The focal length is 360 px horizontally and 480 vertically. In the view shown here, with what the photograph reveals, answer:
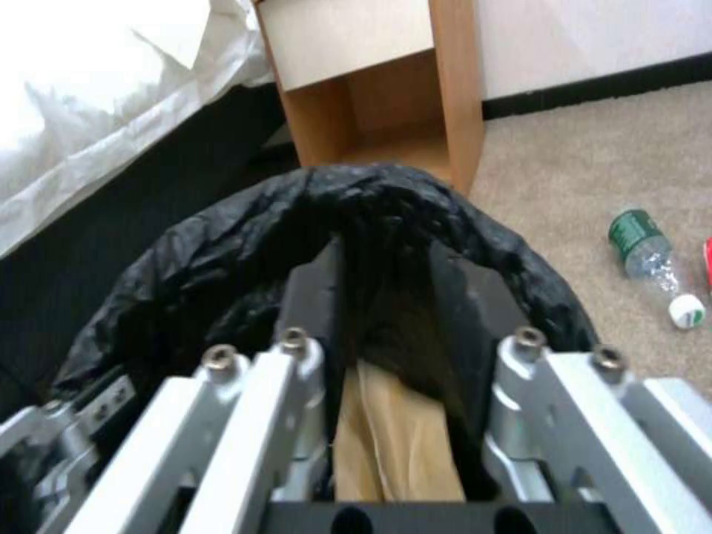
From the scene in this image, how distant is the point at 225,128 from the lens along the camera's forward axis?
2.715ft

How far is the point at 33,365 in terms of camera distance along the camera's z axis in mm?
573

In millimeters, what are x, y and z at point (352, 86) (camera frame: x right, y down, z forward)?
(-15, -417, 1098)

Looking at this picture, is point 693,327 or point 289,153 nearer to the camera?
point 693,327

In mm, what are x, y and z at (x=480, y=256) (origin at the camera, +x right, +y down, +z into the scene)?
(65, -5, 191)

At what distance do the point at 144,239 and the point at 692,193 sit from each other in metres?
0.999

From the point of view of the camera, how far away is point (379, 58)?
72.1cm

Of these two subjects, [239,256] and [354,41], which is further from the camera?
[354,41]

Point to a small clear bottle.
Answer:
[644, 248]

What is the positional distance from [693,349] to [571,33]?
2.272 ft

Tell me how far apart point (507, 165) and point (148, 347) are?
0.863 metres

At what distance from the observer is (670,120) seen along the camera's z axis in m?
0.788

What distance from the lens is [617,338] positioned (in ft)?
1.650

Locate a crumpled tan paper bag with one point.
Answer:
(385,437)

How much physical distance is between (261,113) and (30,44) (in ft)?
1.605

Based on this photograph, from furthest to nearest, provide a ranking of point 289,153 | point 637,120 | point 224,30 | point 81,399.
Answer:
point 289,153
point 637,120
point 224,30
point 81,399

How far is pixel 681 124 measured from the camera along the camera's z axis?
0.767m

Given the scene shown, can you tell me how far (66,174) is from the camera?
52.5 cm

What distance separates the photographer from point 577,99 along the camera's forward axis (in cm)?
95.5
